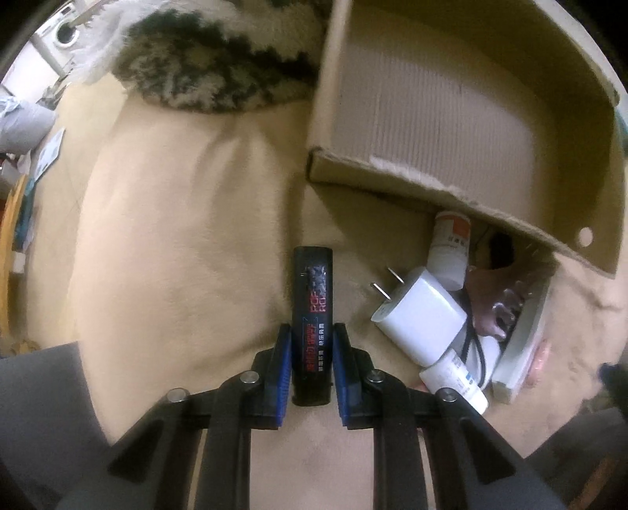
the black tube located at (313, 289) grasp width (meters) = 0.017
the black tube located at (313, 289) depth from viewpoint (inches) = 4.1
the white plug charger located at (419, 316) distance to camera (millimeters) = 101
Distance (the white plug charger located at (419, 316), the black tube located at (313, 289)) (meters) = 0.050
